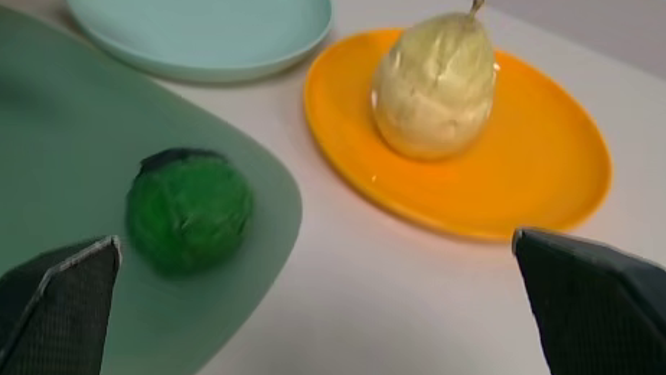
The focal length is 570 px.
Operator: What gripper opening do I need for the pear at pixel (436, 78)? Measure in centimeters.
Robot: Around 6.7 centimeters across.
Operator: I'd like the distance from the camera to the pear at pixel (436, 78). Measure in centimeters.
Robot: Depth: 30.3 centimeters.
